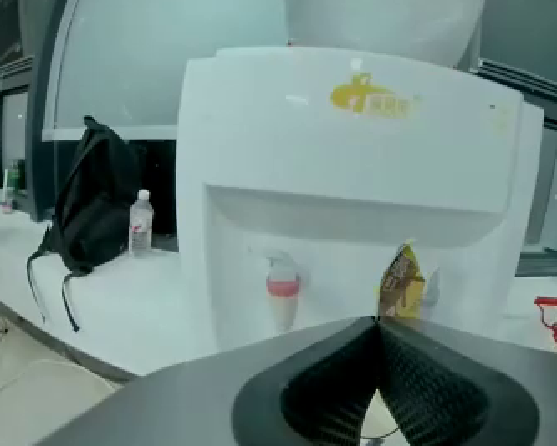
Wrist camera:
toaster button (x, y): not found
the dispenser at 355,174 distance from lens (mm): 180
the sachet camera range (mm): 112
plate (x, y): no plate visible
